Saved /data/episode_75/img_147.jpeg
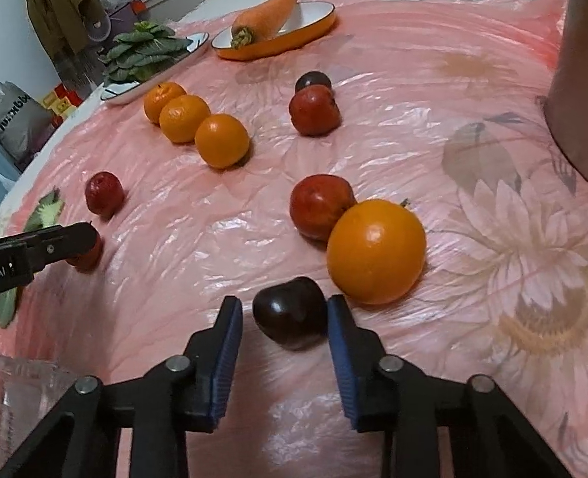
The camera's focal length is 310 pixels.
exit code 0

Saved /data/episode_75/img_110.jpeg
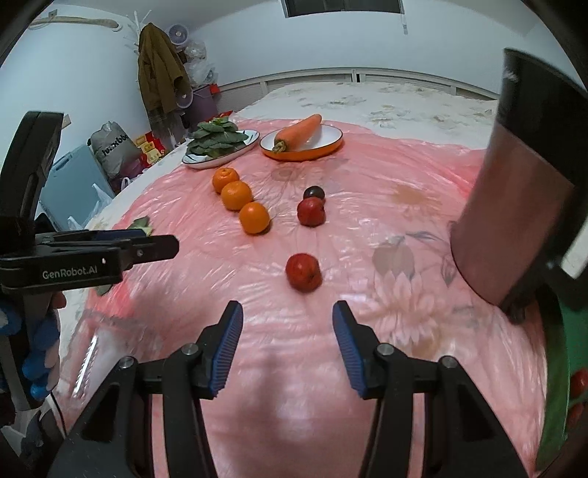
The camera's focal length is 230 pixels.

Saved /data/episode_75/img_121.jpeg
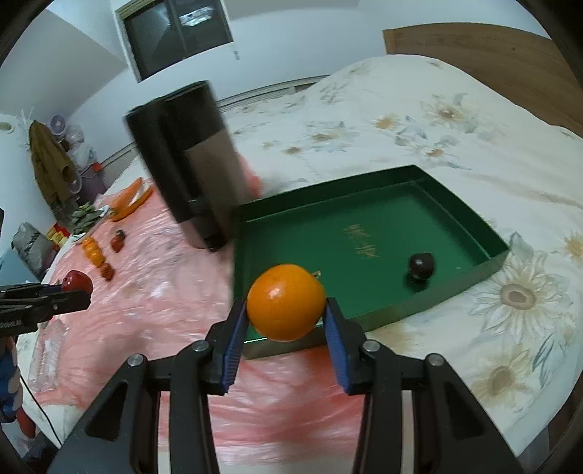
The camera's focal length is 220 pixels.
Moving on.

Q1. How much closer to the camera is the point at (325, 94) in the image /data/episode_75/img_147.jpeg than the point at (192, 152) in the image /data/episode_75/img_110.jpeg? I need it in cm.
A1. 24.8 cm

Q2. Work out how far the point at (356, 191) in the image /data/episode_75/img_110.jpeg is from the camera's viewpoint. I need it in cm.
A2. 29.1 cm

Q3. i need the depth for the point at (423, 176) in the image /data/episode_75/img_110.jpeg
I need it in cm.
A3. 29.4 cm

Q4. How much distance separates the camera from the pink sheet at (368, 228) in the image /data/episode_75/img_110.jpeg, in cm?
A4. 24.1 cm

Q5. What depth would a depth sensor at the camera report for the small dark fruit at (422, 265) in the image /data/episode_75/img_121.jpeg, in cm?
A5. 18.6 cm

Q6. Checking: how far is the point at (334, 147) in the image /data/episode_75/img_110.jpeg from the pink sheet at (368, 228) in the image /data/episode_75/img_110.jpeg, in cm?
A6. 22.1 cm

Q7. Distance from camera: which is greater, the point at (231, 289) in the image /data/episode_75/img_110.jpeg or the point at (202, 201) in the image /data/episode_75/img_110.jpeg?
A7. The point at (202, 201) in the image /data/episode_75/img_110.jpeg

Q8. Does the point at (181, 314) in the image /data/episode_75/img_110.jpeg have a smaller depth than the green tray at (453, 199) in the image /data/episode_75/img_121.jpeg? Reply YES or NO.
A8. YES

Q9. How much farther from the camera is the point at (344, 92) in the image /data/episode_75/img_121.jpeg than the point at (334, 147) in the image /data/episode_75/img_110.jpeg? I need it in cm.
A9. 31.5 cm

